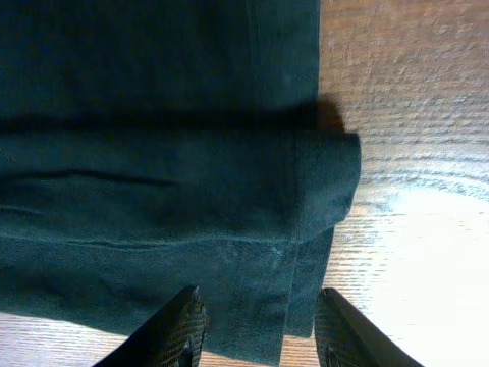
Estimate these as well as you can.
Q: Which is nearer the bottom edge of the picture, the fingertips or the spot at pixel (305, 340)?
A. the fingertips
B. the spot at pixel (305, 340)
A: B
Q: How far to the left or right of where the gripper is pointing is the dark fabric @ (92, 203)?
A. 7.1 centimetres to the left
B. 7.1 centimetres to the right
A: A
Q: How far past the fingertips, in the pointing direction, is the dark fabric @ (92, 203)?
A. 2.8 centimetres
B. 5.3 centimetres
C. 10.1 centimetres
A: B
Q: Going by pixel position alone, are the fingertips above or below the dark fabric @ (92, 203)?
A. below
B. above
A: A
